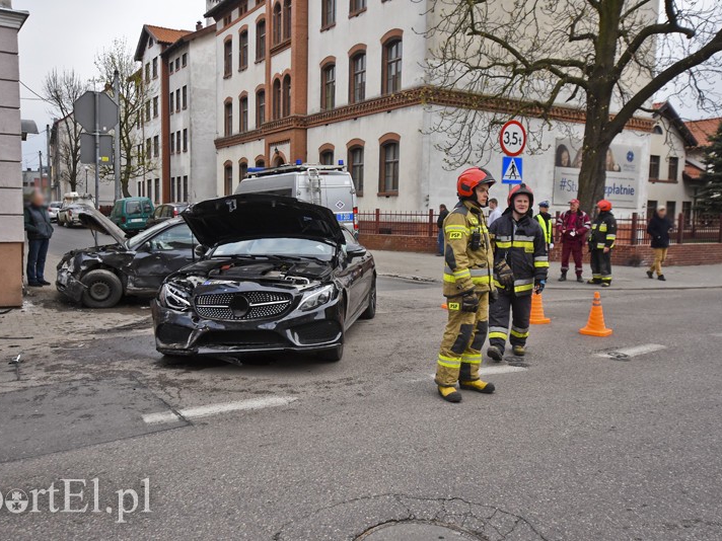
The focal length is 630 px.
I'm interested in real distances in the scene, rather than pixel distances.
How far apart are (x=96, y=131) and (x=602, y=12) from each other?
14604 mm

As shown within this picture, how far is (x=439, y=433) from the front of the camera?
442cm

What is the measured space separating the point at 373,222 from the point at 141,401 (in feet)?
64.8

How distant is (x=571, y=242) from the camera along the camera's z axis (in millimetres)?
14829

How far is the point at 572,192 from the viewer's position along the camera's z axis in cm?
2742

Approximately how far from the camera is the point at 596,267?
14479 mm

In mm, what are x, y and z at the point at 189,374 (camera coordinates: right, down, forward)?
(-1651, 999, 6022)

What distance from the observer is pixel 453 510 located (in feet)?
10.7

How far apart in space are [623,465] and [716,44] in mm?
17150

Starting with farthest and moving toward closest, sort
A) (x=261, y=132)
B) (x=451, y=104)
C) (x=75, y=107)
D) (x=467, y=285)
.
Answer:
(x=261, y=132), (x=451, y=104), (x=75, y=107), (x=467, y=285)

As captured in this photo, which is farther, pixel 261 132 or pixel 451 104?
pixel 261 132

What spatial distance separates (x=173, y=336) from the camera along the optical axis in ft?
19.8

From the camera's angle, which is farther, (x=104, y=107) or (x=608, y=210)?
(x=608, y=210)

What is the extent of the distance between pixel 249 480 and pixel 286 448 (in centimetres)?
52

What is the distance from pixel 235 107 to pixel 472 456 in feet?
121

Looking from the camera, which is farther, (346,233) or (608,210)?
(608,210)

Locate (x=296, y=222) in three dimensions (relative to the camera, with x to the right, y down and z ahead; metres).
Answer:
(-0.75, -0.56, 7.30)

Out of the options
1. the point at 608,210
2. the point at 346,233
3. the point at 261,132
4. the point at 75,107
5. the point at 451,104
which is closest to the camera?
the point at 346,233

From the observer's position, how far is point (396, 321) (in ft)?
30.3

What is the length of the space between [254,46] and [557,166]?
61.3 ft

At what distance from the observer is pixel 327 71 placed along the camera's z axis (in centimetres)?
2923

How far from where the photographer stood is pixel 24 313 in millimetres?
9320

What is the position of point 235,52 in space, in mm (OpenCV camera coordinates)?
(-7524, -13126, 37663)
